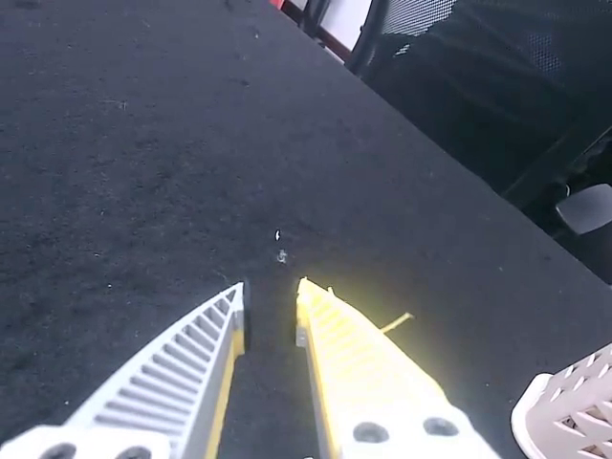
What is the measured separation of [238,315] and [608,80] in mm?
611

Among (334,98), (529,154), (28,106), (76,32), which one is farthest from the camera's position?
(529,154)

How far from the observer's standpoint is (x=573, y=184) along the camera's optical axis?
81.7 cm

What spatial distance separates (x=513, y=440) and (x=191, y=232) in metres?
0.222

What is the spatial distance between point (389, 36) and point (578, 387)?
0.695 metres

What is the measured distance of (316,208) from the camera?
0.314 meters

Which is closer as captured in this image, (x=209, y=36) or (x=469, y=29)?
(x=209, y=36)

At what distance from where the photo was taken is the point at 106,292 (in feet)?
0.698

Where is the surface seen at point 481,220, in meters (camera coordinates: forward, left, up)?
(0.392, -0.167, 0.004)

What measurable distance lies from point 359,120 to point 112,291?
0.958 feet

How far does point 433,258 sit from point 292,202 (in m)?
0.117

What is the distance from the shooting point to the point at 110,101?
302mm

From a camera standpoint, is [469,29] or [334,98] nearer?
[334,98]

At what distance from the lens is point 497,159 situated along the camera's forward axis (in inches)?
26.58

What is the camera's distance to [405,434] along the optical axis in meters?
0.075

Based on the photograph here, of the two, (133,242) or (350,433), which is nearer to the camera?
(350,433)

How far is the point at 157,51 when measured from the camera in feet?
1.196

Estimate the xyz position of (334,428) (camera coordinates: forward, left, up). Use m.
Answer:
(0.078, -0.007, -0.036)

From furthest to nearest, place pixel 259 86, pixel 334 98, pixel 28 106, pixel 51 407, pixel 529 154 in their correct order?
pixel 529 154
pixel 334 98
pixel 259 86
pixel 28 106
pixel 51 407

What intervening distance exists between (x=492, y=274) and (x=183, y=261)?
0.242 meters

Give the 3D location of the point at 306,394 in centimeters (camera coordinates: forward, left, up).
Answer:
(21.9, -0.5, -8.5)

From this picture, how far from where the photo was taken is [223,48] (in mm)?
410

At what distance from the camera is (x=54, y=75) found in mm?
298
